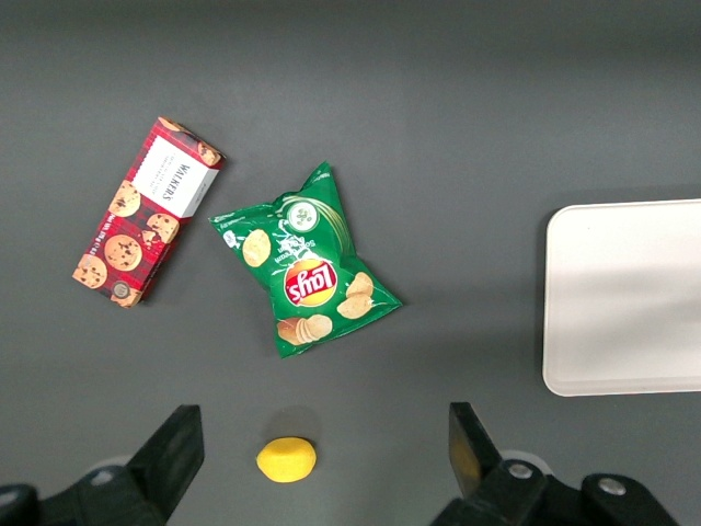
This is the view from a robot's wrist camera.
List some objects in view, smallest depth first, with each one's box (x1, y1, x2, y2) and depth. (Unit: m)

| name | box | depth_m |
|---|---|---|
| red cookie box | [72, 116, 226, 308] | 0.487 |
| green chip bag | [209, 162, 402, 357] | 0.499 |
| yellow lemon | [256, 437, 317, 483] | 0.560 |
| white tray | [543, 199, 701, 396] | 0.562 |

